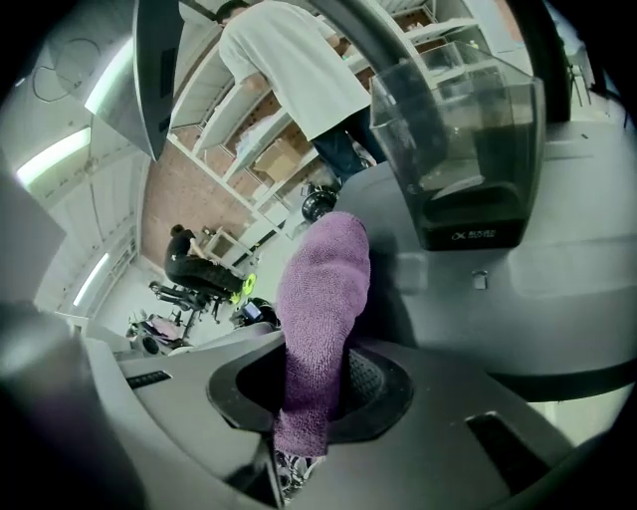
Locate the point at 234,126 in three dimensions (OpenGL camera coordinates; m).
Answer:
(-0.954, 1.545, -1.315)

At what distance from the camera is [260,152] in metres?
1.61

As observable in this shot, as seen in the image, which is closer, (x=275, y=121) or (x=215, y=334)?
(x=275, y=121)

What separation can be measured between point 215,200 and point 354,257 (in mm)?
2817

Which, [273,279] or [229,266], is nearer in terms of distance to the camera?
[273,279]

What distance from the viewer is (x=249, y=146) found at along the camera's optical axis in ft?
3.51

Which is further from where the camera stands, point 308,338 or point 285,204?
point 285,204

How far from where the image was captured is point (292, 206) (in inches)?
83.72

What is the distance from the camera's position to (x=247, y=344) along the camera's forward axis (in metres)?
0.07

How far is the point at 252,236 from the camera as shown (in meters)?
2.67

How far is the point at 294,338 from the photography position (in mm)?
80

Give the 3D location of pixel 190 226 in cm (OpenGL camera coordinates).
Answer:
(-251.4, 60.7, -250.0)

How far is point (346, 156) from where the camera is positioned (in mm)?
602

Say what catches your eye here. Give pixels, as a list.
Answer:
- dark box (463, 150)

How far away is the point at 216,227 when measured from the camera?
2.53 meters

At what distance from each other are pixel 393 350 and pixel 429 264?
0.06 metres

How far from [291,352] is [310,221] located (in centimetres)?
115.9
